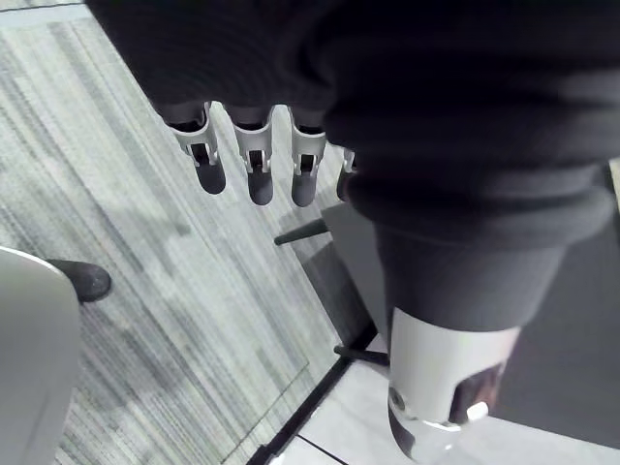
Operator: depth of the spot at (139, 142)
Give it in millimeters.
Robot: Approx. 596mm
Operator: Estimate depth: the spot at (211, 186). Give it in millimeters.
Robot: Approx. 176mm
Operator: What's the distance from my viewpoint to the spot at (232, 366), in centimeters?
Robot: Approx. 67.2cm
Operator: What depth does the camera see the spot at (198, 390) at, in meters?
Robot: Approx. 0.620m
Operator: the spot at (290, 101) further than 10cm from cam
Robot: Nope
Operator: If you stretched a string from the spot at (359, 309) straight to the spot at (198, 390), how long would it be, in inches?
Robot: Approx. 21.0in
